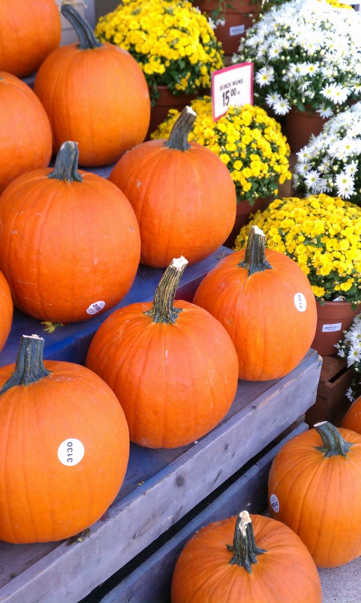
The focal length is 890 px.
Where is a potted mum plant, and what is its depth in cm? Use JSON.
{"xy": [241, 151], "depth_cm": 212.1}
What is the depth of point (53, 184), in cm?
157.6
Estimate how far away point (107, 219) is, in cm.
158.1
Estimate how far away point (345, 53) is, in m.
2.247
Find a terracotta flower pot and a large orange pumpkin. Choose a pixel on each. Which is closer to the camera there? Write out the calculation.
Terracotta flower pot: at (166, 106), depth ≈ 228.2 cm
Large orange pumpkin: at (166, 366), depth ≈ 152.9 cm
Comparison: 152.9 < 228.2
Closer to the camera: large orange pumpkin
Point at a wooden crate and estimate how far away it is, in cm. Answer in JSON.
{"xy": [331, 392], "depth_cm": 210.4}
